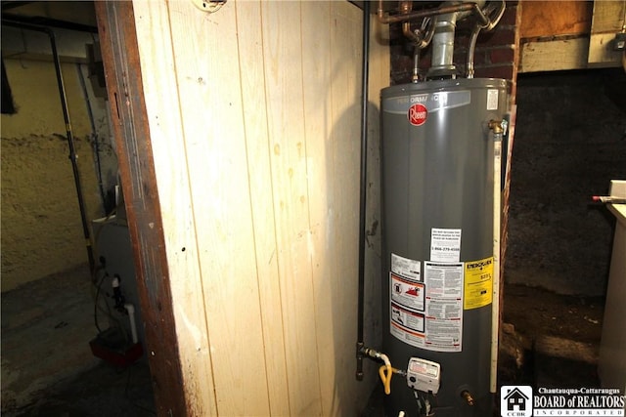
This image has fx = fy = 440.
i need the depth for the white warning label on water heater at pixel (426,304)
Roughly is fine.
Roughly 162 centimetres.

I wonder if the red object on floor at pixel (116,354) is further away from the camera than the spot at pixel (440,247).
Yes

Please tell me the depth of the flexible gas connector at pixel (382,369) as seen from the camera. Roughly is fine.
Roughly 175 centimetres from the viewpoint.

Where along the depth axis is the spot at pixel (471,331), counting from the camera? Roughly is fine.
165 centimetres, roughly.

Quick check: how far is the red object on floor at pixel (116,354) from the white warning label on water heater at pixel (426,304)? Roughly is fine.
About 181 centimetres apart.

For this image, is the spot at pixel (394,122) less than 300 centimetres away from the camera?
Yes

